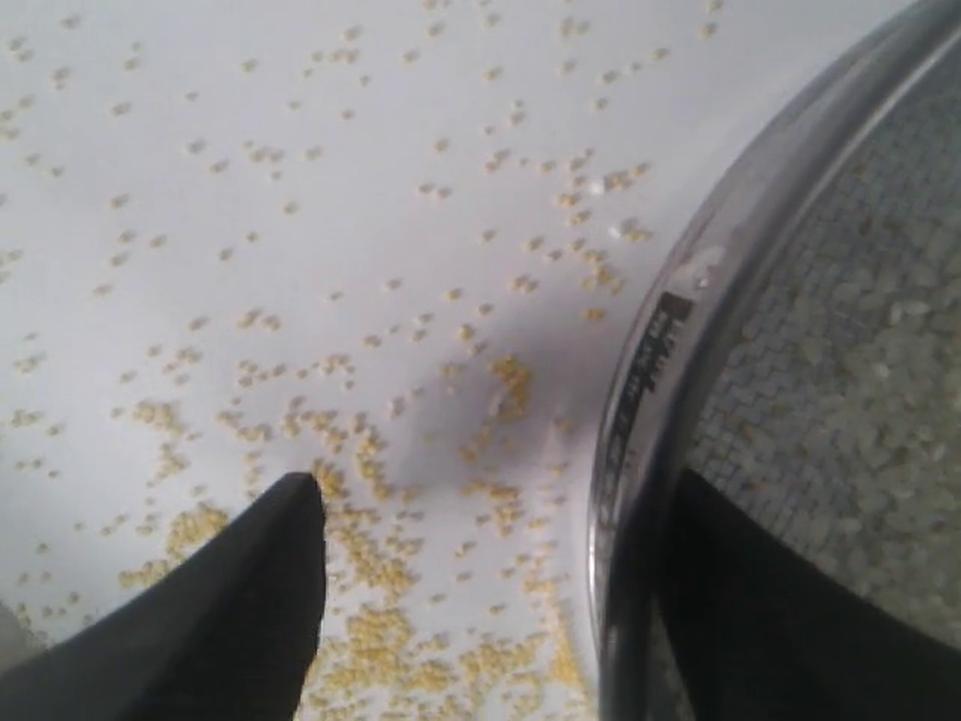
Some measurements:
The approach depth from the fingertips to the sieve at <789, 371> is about 1.6 cm.
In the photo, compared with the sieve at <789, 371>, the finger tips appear lower.
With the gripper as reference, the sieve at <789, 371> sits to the right.
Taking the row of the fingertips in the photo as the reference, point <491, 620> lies below it.
